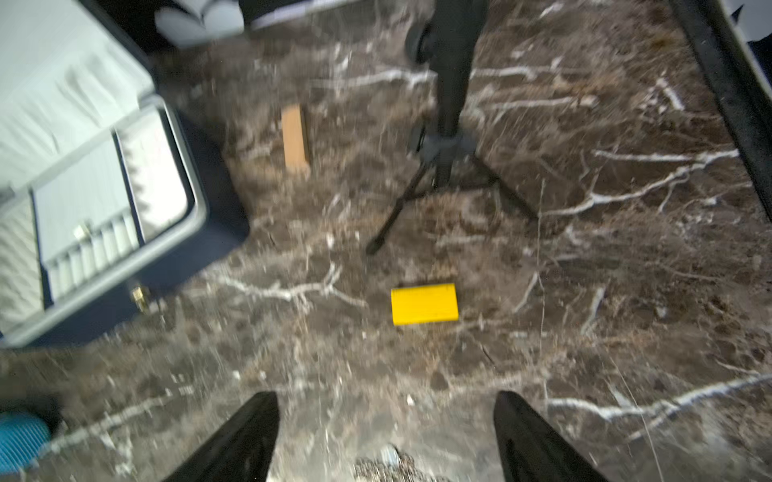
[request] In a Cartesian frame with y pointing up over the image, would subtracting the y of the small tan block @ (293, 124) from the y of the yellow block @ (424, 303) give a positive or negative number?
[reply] negative
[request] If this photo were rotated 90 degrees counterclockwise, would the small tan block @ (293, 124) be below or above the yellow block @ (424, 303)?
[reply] below
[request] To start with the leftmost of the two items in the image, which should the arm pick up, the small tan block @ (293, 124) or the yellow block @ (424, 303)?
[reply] the small tan block
